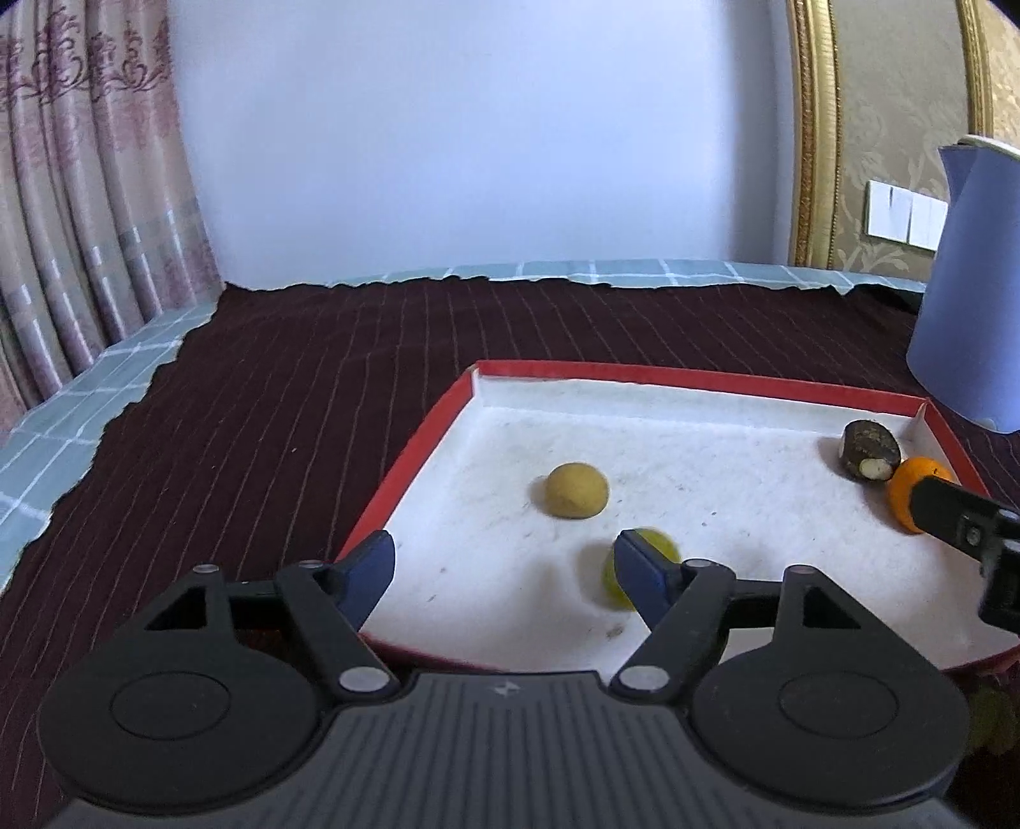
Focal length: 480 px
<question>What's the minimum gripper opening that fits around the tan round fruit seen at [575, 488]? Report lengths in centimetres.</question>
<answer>3.1cm</answer>
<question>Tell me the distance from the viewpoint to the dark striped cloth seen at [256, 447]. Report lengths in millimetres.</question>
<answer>309mm</answer>
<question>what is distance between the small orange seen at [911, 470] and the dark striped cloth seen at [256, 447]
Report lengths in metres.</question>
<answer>0.414m</answer>
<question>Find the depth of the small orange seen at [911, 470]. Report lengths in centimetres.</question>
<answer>18.4cm</answer>
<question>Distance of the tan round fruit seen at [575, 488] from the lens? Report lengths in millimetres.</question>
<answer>220mm</answer>
